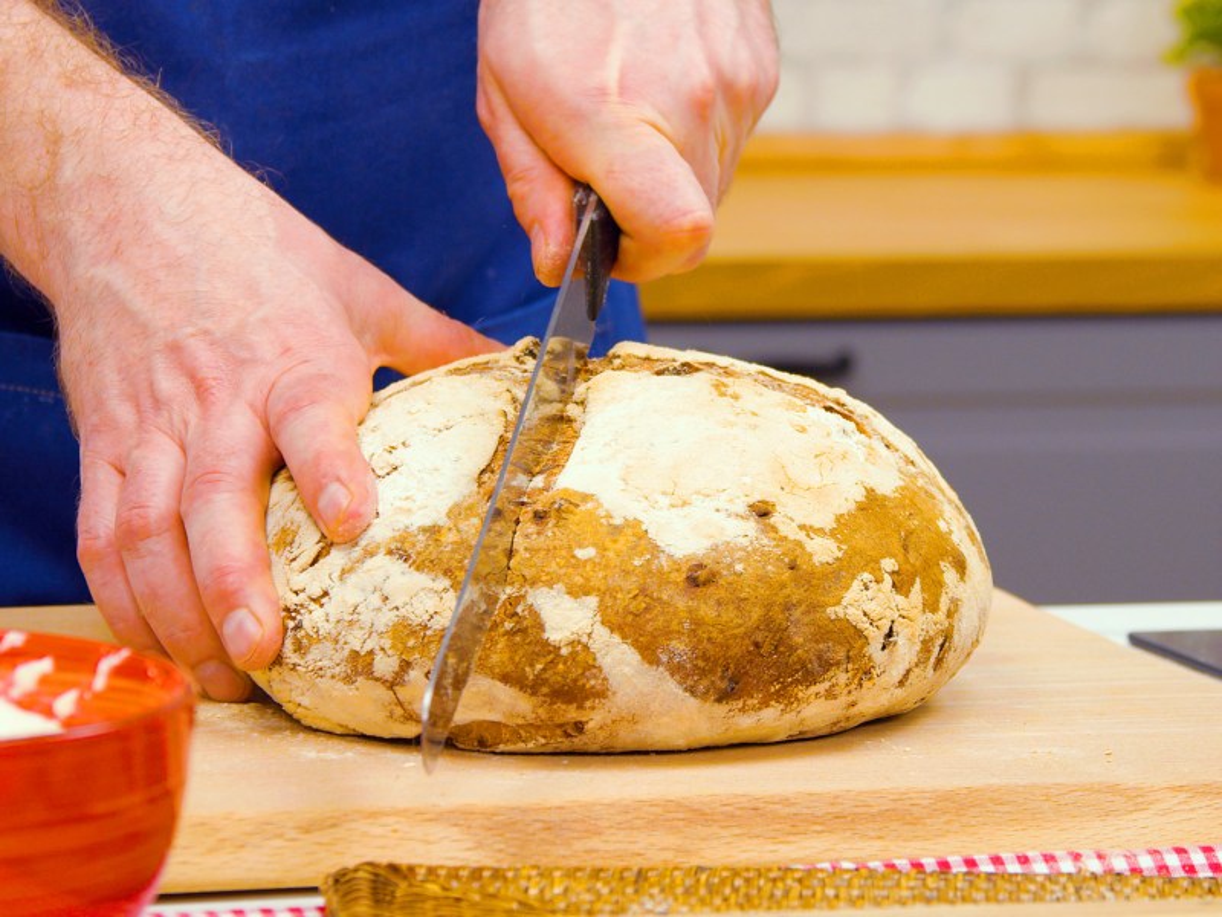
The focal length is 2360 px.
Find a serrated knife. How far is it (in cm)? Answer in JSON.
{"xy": [521, 465], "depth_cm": 85.4}
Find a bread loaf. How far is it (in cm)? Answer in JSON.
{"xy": [636, 561], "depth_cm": 82.5}
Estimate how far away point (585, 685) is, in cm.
81.9
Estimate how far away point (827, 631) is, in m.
0.833
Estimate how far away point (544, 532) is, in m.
0.836
